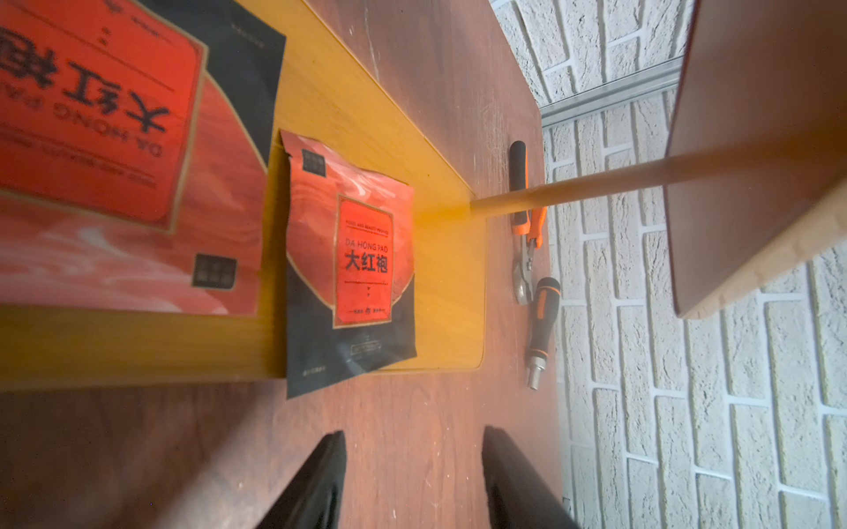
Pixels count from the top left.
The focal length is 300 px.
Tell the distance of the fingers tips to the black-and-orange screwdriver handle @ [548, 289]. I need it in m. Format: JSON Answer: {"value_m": 0.368}
